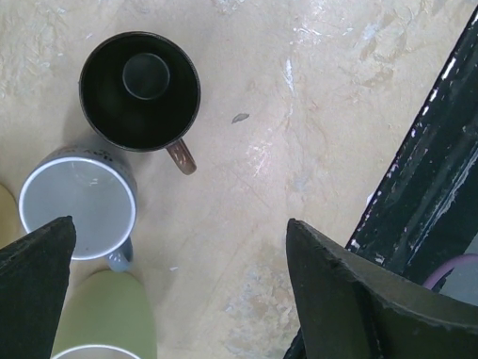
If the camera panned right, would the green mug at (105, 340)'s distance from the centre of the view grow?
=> yes
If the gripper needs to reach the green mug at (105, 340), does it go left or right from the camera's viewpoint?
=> left
